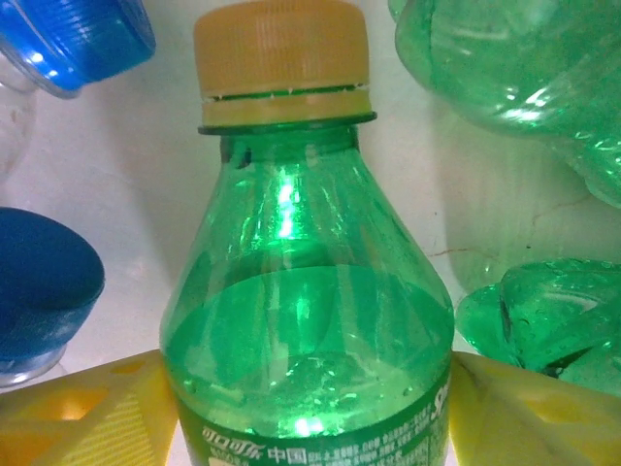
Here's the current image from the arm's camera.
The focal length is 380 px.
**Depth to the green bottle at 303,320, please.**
Depth: 2.5 inches.

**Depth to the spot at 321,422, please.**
Depth: 2.4 inches.

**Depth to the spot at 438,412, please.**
Depth: 2.9 inches.

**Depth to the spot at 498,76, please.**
Depth: 2.8 inches.

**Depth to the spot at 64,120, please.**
Depth: 3.7 inches.

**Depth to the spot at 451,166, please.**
Depth: 4.3 inches.

